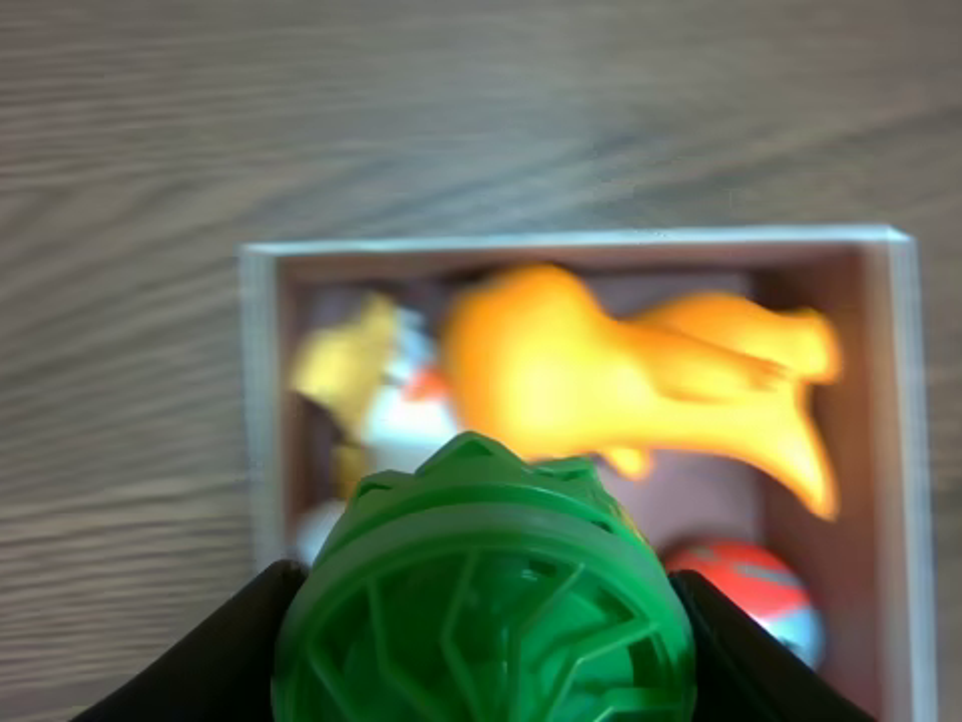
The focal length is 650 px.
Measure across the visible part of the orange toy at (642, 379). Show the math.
Actual span ~ 13.1 cm
Opposite edges: (441, 339), (807, 412)
Span in the image = sqrt((807 - 441)**2 + (412 - 339)**2) = 373 px
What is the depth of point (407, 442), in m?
0.22
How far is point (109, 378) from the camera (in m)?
0.25
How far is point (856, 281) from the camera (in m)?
0.21
